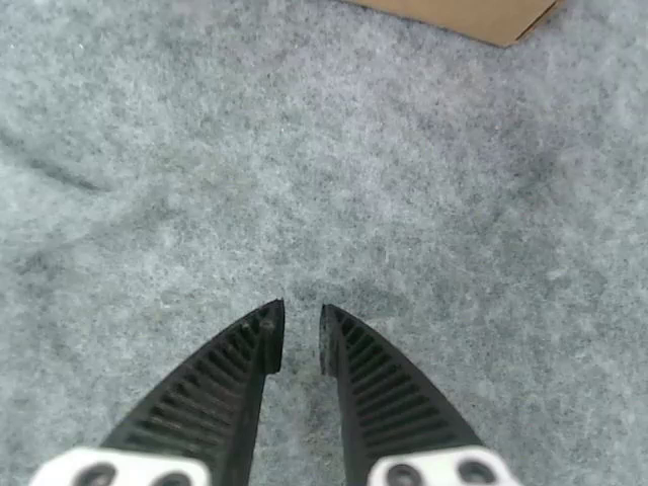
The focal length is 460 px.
<question>Along the viewing direction, how far away is the spot at (175, 252)? Round it. Spell it out.</question>
<answer>Fourteen centimetres</answer>
<question>How far apart, point to point, are the spot at (175, 252) and the spot at (424, 116)? Round it. Spell it out.</question>
<answer>Nine centimetres</answer>
<question>Distance of the spot at (291, 65) from the lens? Round it. Spell it out.</question>
<answer>Fifteen centimetres</answer>
<question>Depth of the spot at (290, 70) from the viewer? Round it. Spell it out.</question>
<answer>Fifteen centimetres</answer>
<question>What is the depth value of the spot at (380, 100)? Round it. Spell it out.</question>
<answer>Fifteen centimetres</answer>
<question>Less than 30 centimetres between the lens and the spot at (424, 116)? Reply YES or NO.</question>
<answer>YES</answer>
